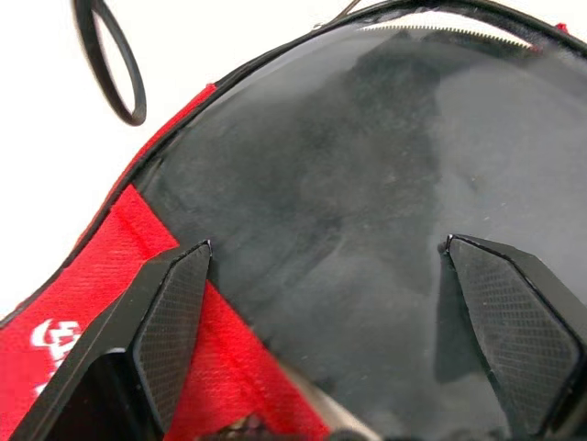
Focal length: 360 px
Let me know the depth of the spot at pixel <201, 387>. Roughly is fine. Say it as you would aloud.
nine centimetres
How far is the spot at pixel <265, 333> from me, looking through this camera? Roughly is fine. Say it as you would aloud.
ten centimetres
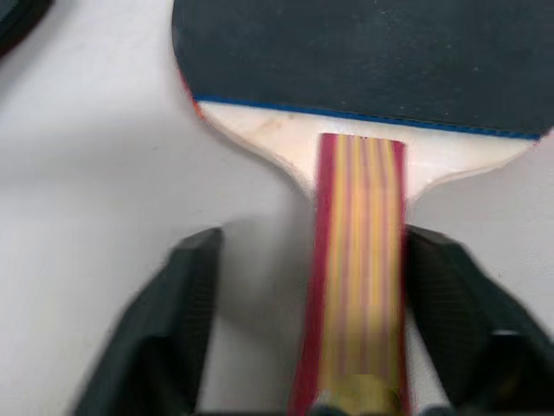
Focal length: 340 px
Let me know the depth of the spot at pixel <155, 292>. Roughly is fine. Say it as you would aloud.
seven centimetres
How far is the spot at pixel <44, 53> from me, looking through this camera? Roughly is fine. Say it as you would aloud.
fourteen centimetres
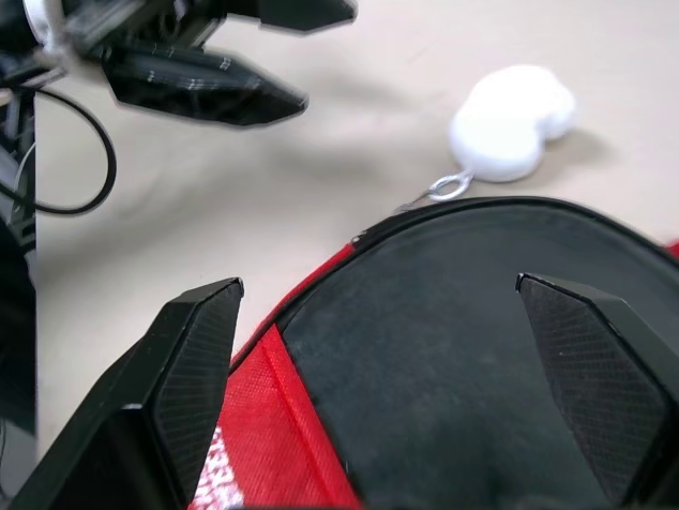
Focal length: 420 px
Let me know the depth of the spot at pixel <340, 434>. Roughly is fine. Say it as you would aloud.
sixteen centimetres
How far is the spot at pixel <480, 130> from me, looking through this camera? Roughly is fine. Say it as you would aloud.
twenty-two centimetres
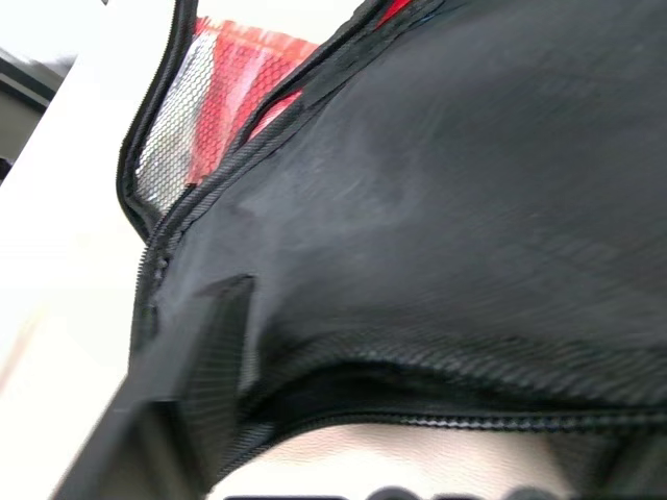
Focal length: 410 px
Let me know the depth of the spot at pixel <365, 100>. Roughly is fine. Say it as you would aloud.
twelve centimetres
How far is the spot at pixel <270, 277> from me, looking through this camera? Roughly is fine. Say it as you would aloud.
eleven centimetres
